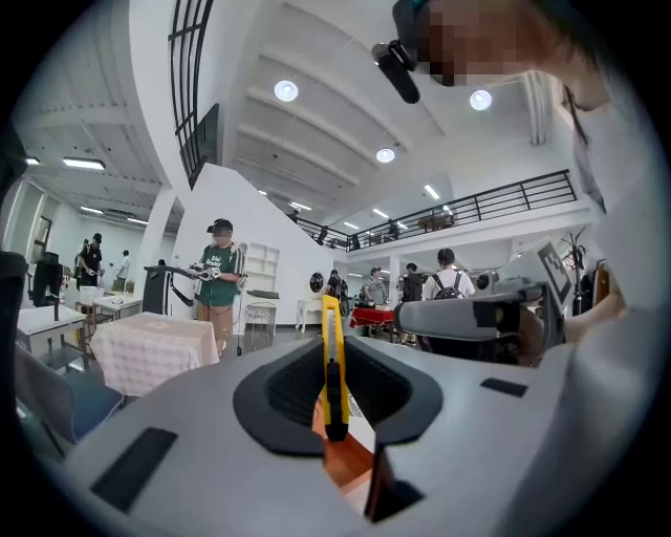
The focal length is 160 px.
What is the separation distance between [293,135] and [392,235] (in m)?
4.847

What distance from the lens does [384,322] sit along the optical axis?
244.7 cm

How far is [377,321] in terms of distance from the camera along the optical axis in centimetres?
245.2

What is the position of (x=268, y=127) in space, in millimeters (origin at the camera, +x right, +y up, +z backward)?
(-2050, 4306, -3919)

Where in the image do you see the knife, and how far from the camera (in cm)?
(331, 367), 10.4 cm

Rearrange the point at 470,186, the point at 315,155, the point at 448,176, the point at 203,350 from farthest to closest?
1. the point at 315,155
2. the point at 448,176
3. the point at 470,186
4. the point at 203,350

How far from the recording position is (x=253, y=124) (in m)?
3.723

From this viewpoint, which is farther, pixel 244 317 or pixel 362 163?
pixel 362 163

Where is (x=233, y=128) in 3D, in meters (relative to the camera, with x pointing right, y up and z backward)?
(-2.935, 3.937, -3.327)

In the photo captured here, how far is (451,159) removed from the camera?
360.5cm

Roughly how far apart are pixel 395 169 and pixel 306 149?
10.842 feet

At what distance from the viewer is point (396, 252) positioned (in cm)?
469.9

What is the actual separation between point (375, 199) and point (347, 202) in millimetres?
1598

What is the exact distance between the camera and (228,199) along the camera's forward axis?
2.932m

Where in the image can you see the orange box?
[341,464]

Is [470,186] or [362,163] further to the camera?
[362,163]

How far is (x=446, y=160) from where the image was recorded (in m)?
3.737

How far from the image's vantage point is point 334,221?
791.6cm

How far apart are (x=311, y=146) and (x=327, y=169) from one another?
3.460 feet
